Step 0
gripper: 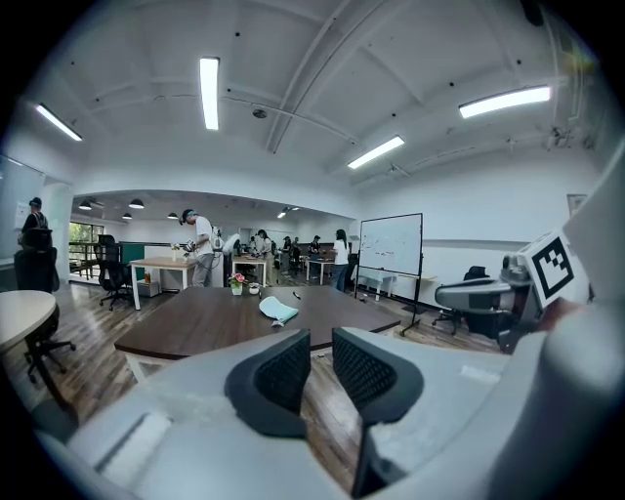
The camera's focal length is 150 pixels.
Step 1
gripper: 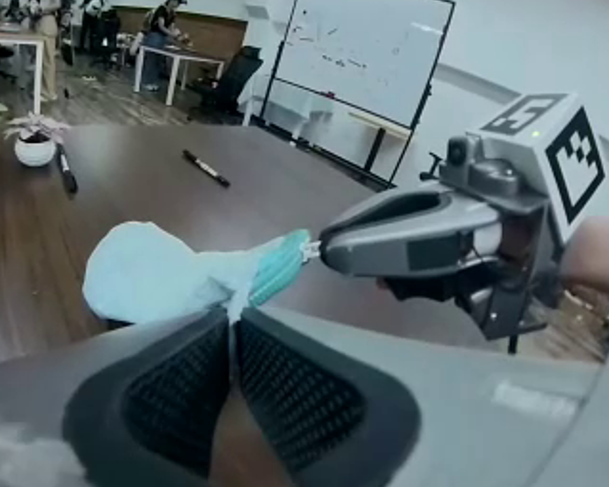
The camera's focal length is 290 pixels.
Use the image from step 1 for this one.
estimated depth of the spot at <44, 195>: 27 cm
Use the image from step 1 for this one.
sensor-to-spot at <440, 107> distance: 260 cm
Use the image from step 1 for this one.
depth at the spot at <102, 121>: 208 cm
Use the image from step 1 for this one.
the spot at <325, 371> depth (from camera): 8 cm
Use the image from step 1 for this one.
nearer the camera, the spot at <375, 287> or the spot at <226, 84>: The spot at <375, 287>
